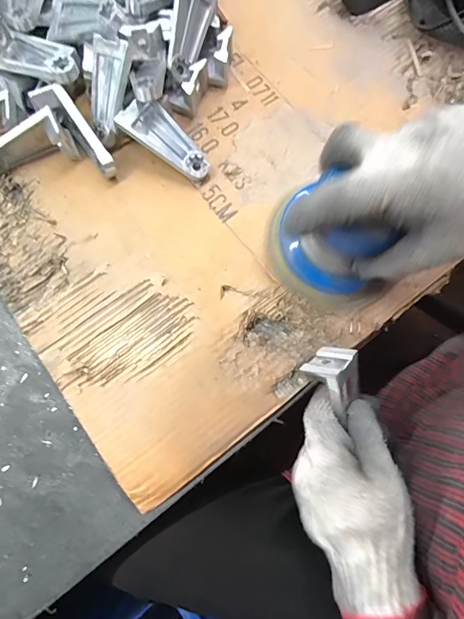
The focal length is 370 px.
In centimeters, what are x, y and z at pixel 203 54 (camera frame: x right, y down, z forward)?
(-3.0, -27.5, 41.2)

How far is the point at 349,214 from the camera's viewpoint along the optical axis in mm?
236

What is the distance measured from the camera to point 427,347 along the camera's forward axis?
0.50 meters

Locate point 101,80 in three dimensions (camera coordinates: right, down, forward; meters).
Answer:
(-0.126, -0.221, 0.368)

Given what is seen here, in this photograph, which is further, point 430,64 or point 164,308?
point 430,64

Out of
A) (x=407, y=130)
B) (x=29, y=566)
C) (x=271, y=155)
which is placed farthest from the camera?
(x=271, y=155)

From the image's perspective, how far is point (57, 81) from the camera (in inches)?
14.25

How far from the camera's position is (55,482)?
0.32 metres

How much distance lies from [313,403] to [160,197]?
246 mm

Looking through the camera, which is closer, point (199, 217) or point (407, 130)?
point (407, 130)

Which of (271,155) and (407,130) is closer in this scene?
(407,130)

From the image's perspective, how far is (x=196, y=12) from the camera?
38.3 centimetres

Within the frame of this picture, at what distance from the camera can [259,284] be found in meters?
0.35

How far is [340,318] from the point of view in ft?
1.12

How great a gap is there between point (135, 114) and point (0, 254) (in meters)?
0.19

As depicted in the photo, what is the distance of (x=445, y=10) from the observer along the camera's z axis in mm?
409

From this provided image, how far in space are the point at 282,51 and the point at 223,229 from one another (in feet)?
0.71

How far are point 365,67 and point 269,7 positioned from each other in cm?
13.2

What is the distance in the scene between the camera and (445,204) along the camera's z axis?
221 millimetres

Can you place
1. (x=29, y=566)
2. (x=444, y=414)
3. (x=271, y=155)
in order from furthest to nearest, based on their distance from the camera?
(x=271, y=155), (x=444, y=414), (x=29, y=566)

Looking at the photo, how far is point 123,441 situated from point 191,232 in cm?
20.2

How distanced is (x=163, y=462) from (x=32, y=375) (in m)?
0.15

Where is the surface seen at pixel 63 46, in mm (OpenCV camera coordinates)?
(-165, -258, 376)
